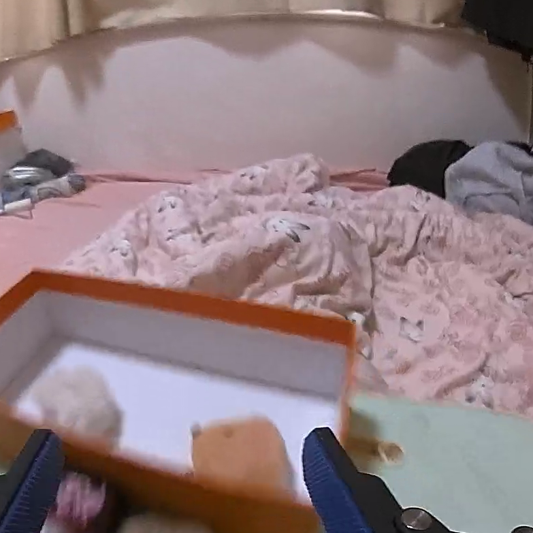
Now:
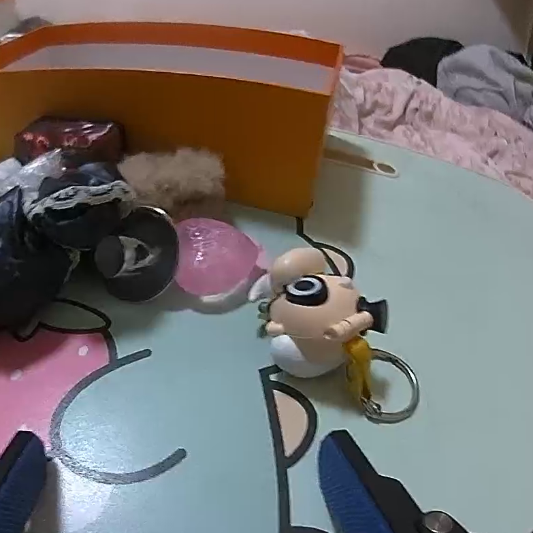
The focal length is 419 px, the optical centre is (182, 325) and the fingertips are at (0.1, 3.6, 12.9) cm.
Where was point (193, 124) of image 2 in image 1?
[192, 495]
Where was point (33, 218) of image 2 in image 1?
out of view
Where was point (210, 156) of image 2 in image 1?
out of view
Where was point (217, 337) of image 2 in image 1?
out of view
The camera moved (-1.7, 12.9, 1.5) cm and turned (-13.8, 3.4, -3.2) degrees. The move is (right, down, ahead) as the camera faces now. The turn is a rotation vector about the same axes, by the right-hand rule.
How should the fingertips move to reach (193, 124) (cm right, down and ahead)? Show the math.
Same point in image 1: (192, 495)
Lens distortion: too large to triangulate
Depth by eye ≈ 17.8 cm
Right of the camera ≈ 0.5 cm
Down from the camera ≈ -9.3 cm
From the fingertips = (right, down, depth) - fingertips = (0.5, -9.3, 17.8) - (0.1, 3.6, 12.9) = (0.4, -12.9, 4.9) cm
Would the fingertips close on that exact spot? no
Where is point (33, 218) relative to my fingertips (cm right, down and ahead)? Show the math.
Same point in image 1: out of view, so can't triangulate
Depth by eye ≈ 12.9 cm
Right of the camera ≈ -4.9 cm
Down from the camera ≈ -3.5 cm
From the fingertips = (right, down, depth) - fingertips = (-4.9, -3.5, 12.9) - (0.1, 3.6, 12.9) = (-5.0, -7.1, 0.0) cm
Would the fingertips close on that exact spot? no
